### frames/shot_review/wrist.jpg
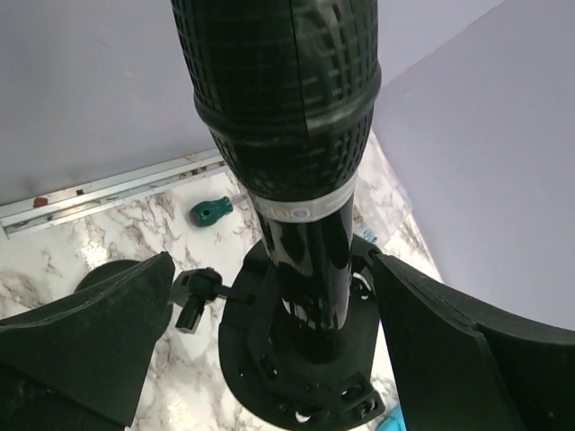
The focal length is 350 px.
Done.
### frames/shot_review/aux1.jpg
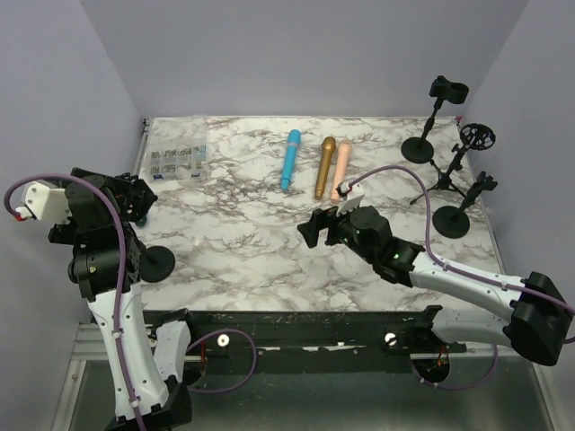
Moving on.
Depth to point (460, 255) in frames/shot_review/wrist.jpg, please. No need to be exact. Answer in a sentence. The estimated depth of point (460, 255) in frames/shot_review/wrist.jpg from the camera is 72 centimetres.
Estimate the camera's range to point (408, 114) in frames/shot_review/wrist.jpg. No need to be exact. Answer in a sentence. Seen from the camera, point (408, 114) in frames/shot_review/wrist.jpg lies at a depth of 69 centimetres.
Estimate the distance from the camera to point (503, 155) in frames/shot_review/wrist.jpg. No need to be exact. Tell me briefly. Point (503, 155) in frames/shot_review/wrist.jpg is at a depth of 59 centimetres.
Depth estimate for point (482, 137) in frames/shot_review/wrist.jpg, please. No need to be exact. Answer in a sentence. Point (482, 137) in frames/shot_review/wrist.jpg lies at roughly 61 centimetres from the camera.
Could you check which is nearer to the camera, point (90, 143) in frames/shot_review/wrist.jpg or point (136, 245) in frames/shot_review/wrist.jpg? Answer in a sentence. Of point (90, 143) in frames/shot_review/wrist.jpg and point (136, 245) in frames/shot_review/wrist.jpg, the camera is closer to point (90, 143) in frames/shot_review/wrist.jpg.
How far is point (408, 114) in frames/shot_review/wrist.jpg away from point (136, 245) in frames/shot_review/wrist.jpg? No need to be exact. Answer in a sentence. The 3D distance between point (408, 114) in frames/shot_review/wrist.jpg and point (136, 245) in frames/shot_review/wrist.jpg comes to 55 centimetres.
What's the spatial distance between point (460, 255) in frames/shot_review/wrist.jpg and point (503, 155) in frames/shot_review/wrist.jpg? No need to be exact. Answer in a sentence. A string stretched from point (460, 255) in frames/shot_review/wrist.jpg to point (503, 155) in frames/shot_review/wrist.jpg would measure 22 centimetres.
